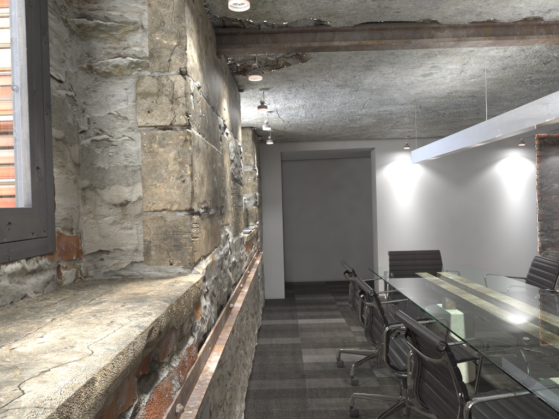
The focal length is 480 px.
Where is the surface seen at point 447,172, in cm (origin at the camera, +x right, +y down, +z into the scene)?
(229, -50, 660)

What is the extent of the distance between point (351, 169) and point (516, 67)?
190 inches

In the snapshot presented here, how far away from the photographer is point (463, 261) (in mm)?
6614

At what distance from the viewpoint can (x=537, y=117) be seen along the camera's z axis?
2.18 meters

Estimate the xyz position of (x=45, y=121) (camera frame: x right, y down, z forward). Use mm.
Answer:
(-658, -247, 1358)

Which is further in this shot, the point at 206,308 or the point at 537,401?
the point at 537,401

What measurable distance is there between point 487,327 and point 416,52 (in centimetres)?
156

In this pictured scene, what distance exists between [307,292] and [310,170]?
2.08m

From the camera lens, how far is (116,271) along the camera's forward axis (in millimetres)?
1583

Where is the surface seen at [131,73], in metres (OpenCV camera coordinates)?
(-0.49, -0.44, 1.59)

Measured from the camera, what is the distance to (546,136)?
631cm

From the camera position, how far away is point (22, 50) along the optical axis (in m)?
1.27

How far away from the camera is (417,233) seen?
21.7ft

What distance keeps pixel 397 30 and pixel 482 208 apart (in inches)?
190

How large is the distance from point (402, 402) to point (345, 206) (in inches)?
212

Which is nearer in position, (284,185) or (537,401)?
(537,401)

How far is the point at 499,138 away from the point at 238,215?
1619mm

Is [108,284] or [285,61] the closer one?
[108,284]

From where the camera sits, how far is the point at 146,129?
5.18 ft

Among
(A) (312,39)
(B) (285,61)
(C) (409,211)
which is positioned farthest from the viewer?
(C) (409,211)

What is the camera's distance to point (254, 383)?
3525mm

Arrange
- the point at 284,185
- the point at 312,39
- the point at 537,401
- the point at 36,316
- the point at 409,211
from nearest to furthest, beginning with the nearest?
1. the point at 36,316
2. the point at 537,401
3. the point at 312,39
4. the point at 409,211
5. the point at 284,185

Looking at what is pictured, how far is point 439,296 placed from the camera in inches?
116
